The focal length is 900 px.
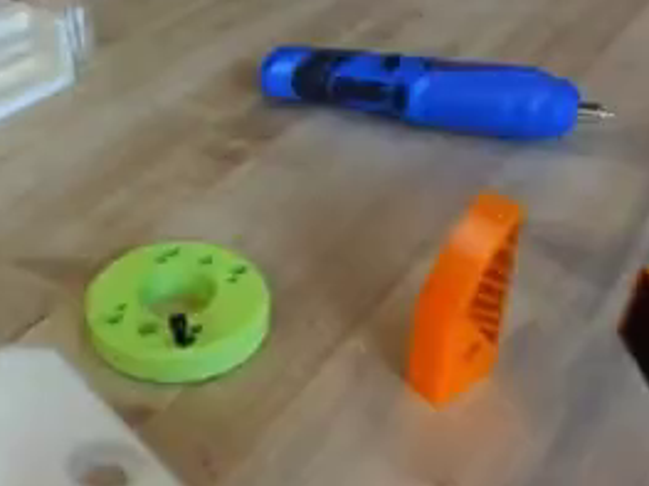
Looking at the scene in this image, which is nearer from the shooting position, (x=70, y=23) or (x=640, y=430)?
(x=640, y=430)

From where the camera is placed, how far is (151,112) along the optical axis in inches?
24.33

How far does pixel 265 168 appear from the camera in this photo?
56.0cm

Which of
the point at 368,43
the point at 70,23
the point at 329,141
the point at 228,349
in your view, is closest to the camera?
the point at 228,349

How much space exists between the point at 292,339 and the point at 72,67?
0.324 meters

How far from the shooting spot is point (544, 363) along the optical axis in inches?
16.85

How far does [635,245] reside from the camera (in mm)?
505

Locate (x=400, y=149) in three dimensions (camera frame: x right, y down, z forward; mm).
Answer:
(47, -60, 583)

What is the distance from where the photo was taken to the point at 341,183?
0.548 m

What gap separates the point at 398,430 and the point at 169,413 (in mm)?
100

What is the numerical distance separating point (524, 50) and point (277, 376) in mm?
402

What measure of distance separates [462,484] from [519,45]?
1.444 ft

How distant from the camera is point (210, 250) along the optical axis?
17.94 inches

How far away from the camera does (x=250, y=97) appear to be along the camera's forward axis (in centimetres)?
63.7

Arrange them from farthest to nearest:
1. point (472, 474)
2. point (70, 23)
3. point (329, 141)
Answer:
point (70, 23), point (329, 141), point (472, 474)

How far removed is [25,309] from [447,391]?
212 mm

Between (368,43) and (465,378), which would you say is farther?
(368,43)

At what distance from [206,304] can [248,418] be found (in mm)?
74

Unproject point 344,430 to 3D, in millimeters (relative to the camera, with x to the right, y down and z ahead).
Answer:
(8, 80, 388)

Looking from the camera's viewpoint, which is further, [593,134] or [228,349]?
[593,134]

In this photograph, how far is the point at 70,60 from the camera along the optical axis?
2.119 ft

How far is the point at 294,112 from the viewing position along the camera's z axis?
62.1 cm

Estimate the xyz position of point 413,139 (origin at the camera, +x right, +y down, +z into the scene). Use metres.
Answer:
(0.056, -0.067, 0.595)
